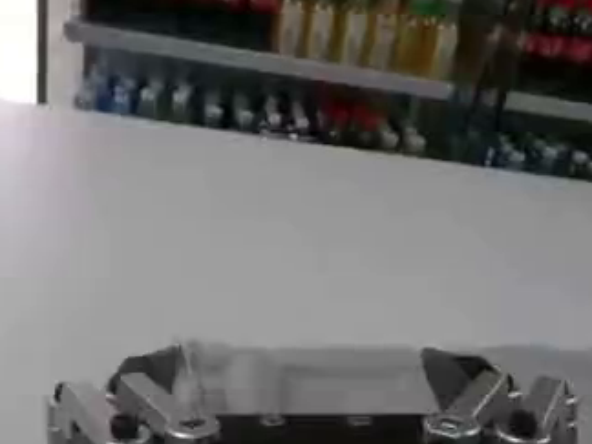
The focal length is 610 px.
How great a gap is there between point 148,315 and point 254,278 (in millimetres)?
81

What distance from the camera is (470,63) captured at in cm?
136.4

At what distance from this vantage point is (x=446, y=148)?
145.7 cm

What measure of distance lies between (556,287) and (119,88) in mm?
1166

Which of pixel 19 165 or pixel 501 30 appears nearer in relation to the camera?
pixel 19 165

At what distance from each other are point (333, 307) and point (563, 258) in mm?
245

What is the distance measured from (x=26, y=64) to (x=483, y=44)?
139.0 centimetres

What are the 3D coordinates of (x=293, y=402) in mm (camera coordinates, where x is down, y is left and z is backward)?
(91, 2, -305)

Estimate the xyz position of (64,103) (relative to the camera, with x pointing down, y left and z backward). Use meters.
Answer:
(-0.269, 0.524, -1.335)

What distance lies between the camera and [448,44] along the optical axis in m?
1.381

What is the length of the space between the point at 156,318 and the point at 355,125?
45.50 inches

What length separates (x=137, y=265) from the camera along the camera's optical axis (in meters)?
0.388

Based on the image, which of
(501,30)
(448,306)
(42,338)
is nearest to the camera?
(42,338)

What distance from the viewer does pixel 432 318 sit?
1.308ft

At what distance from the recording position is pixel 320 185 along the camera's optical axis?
1.847ft

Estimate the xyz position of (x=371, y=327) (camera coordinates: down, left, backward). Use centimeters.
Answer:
(6.6, -4.6, -37.7)

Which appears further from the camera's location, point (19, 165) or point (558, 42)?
point (558, 42)

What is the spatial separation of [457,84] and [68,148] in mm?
1079

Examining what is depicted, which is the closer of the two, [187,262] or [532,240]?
[187,262]

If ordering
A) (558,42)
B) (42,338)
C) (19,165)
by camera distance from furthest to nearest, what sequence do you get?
1. (558,42)
2. (19,165)
3. (42,338)

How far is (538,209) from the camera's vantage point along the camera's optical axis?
612mm

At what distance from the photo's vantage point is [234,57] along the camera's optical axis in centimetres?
132.1

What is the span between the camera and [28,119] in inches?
22.65
